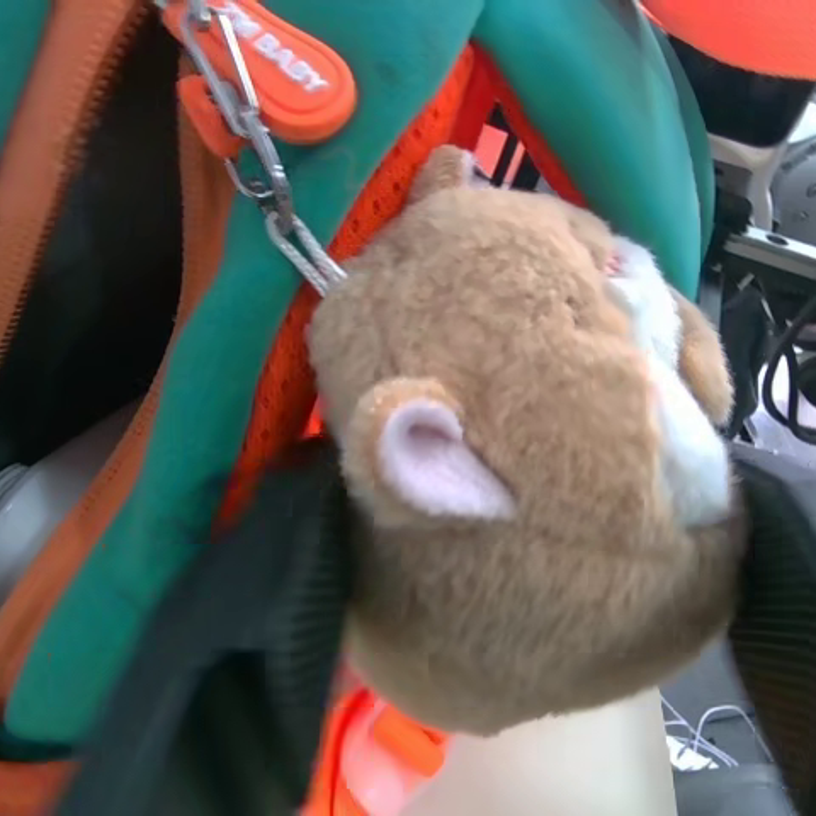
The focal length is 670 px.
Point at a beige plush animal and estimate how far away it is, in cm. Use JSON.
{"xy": [534, 493], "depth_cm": 7.0}
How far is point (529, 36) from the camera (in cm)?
9.3
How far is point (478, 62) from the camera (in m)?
0.10
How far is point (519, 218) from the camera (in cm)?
8.1
